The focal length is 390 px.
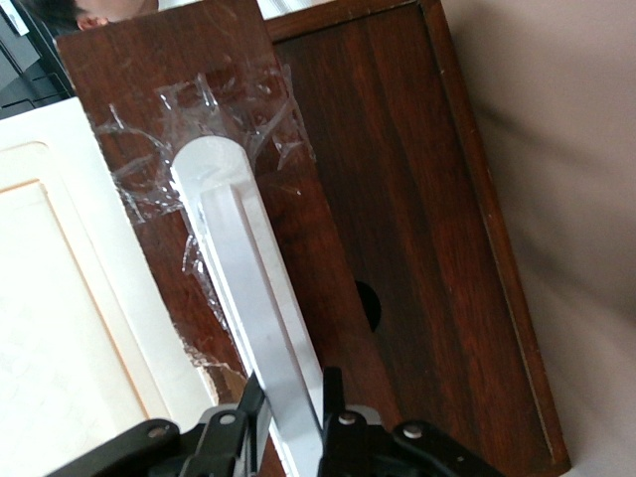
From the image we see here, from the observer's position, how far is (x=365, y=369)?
181 mm

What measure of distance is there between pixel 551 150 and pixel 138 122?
194mm

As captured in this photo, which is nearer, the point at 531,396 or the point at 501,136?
the point at 501,136

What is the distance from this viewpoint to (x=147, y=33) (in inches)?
5.85

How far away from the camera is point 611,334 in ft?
0.659

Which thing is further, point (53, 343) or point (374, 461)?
point (53, 343)

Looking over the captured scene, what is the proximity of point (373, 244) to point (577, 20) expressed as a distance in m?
0.147

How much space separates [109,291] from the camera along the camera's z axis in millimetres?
223

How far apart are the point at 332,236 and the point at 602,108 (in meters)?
0.124

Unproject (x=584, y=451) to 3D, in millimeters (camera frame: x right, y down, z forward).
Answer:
(183, 144, 266)

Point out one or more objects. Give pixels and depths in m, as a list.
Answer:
- cream cabinet panel (60, 329): 0.220 m

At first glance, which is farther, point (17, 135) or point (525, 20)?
point (17, 135)

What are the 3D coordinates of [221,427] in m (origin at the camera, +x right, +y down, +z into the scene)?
(-0.029, 0.053, 0.110)

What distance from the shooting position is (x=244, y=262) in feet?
0.441

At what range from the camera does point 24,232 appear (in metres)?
0.211

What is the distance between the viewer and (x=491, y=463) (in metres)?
0.280

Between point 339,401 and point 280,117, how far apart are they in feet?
0.369

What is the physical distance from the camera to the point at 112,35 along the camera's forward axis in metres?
0.147
